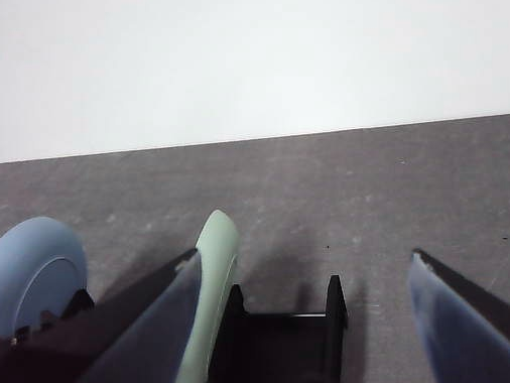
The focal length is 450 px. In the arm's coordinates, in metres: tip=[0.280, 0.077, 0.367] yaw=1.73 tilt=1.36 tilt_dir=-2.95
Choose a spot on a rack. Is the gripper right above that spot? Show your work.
Rack: at (277, 356)
Spot straight below the gripper: below the picture
Gap right in the picture: about -0.078 m
Gap up in the picture: about 0.209 m
Picture right, in the arm's axes = (cos(yaw), sin(yaw)) = (cos(1.73), sin(1.73)) = (-0.159, 0.987)
Picture up, in the arm's axes = (-sin(yaw), cos(yaw)) = (-0.987, -0.159)
Move = gap right * picture right + gap up * picture up = -0.078 * (-0.159, 0.987) + 0.209 * (-0.987, -0.159) = (-0.194, -0.110) m
New position = tip + move = (0.280, 0.077) + (-0.194, -0.110) = (0.086, -0.033) m
Distance to move = sqrt((-0.194)^2 + (-0.110)^2) = 0.223 m
Lined up (within 0.02 m)? 0.223 >= 0.02, so no
